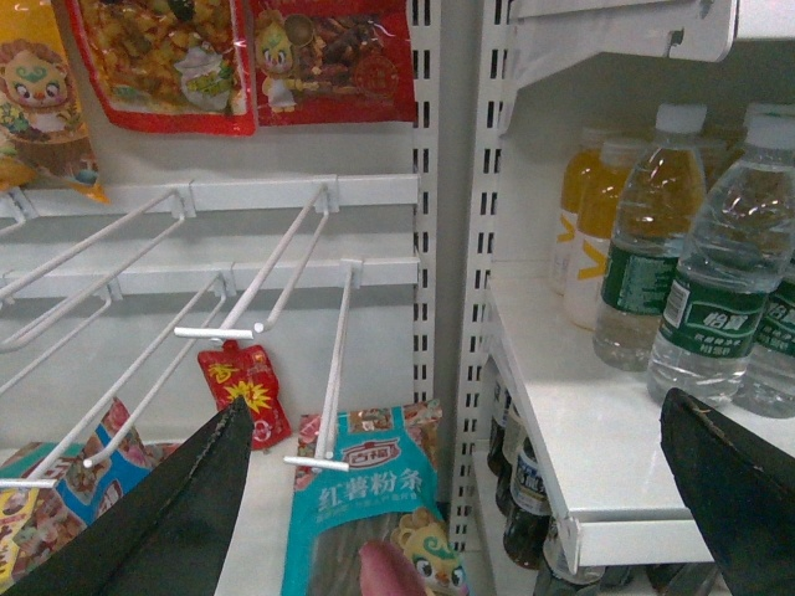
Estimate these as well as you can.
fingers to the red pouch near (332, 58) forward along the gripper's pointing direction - 0.405 metres.
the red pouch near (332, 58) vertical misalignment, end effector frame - Up 0.037 metres.
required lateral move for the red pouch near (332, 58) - Left.
